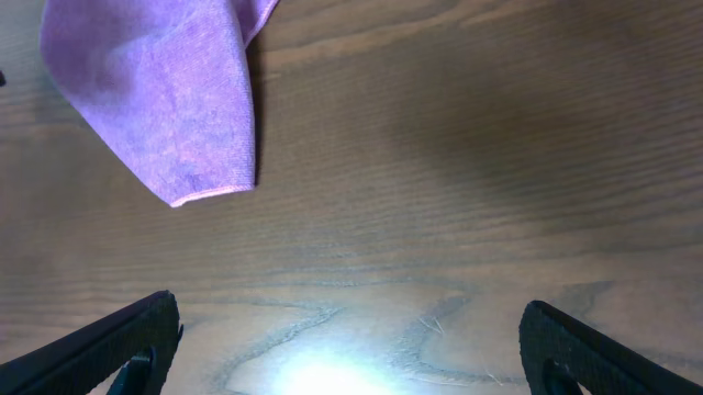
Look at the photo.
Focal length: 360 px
point (95, 115) vs point (353, 142), which is further away -> point (95, 115)
does the camera sit more than 130 mm from point (484, 59) -> yes
From where this photo was taken, how far away is point (213, 371) (millimeters)? Number only. -> 258
what is distance of point (669, 199) to the camera
[millimeters] Number only. -> 199
Ranking point (159, 154) and point (649, 89) by distance from the camera, which comes out farther? -> point (159, 154)
